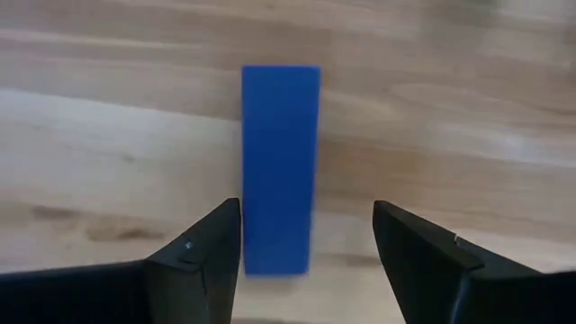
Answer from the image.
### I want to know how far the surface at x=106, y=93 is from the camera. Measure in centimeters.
10.4 cm

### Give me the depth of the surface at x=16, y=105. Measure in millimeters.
104 mm

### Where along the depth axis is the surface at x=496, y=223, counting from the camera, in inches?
4.8 in

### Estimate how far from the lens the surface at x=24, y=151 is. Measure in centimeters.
10.9 cm

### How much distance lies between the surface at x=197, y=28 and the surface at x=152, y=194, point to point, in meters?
0.065 m

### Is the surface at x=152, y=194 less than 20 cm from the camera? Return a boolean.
true

